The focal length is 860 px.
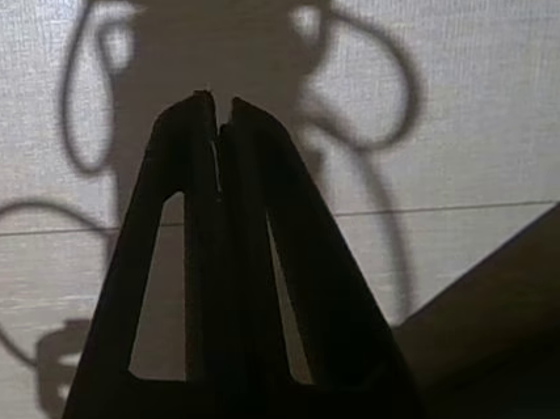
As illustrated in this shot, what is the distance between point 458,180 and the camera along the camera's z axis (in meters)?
0.50

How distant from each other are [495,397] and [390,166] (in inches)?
5.78

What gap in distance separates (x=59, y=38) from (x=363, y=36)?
0.524ft

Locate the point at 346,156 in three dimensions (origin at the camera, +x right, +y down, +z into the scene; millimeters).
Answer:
(34, -30, 482)

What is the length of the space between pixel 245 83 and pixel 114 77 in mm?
70

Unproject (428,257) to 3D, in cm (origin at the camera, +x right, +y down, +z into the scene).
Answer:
(8.2, 2.6, 51.3)

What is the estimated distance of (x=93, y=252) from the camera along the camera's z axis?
1.594 ft

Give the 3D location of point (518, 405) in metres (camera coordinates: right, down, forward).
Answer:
(0.127, 0.106, 0.500)

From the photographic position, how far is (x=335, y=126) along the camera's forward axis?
0.47 m

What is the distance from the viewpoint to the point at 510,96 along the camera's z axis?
1.575 ft

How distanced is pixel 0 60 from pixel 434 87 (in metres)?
0.23

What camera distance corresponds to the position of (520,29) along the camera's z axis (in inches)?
18.34

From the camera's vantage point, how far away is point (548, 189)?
1.658 feet

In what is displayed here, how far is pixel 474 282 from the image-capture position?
20.58 inches

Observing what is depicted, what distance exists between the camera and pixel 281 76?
1.504 ft

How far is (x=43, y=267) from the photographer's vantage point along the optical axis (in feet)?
1.59

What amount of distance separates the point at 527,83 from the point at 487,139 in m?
0.04
